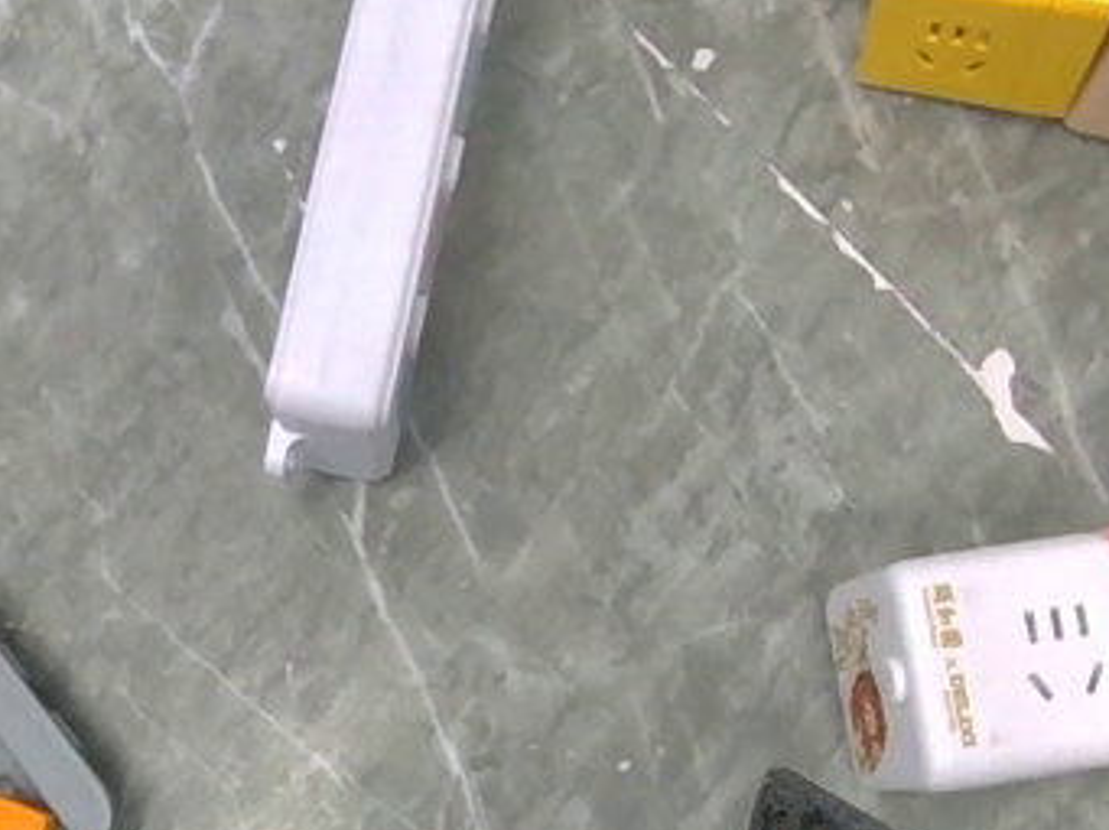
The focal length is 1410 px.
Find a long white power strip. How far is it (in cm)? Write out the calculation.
Location: (421, 8)
Edge pixels: (323, 139), (456, 169)
Apparent size = √((456 - 323)² + (169 - 139)²) = 136 px
Actual size ≈ 3.3 cm
Depth = focal length × actual size / apparent size = 1410 × 3.3 / 136 = 34.2 cm
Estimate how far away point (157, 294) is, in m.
0.420
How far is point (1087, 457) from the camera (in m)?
0.396
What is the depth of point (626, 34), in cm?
41.7
